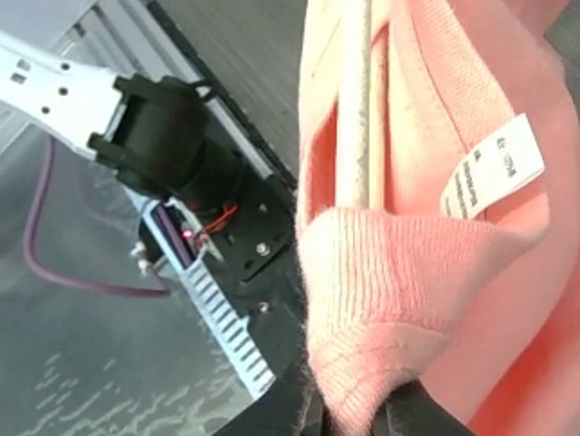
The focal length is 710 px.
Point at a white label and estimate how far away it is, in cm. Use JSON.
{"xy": [503, 163], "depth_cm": 16.9}
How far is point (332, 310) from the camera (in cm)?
11.4
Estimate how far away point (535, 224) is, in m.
0.160
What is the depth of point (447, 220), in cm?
12.5
